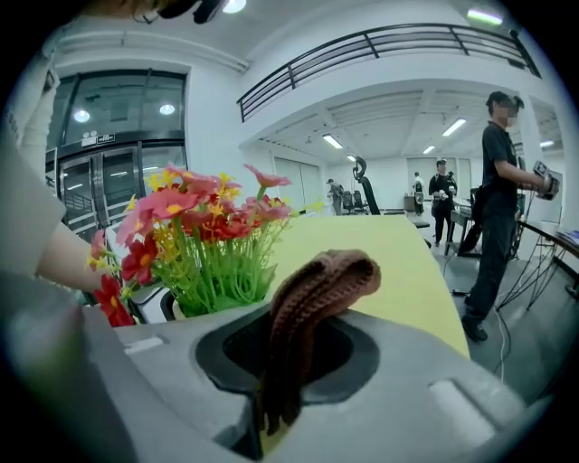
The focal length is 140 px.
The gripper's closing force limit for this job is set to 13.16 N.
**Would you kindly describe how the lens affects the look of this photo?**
The photo has a wide fisheye look, with curved lines and dark corners.

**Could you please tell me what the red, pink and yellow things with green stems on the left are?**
They are a bunch of flowers, which look artificial.

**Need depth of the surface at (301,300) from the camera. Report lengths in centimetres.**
8.3cm

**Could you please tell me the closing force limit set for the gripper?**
The gripper's closing force limit is 13.16 N.

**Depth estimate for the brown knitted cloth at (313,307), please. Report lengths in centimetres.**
8.2cm

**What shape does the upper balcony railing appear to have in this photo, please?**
A curved arc

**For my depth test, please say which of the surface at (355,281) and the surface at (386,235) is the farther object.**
The surface at (386,235)

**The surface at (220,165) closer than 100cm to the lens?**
No

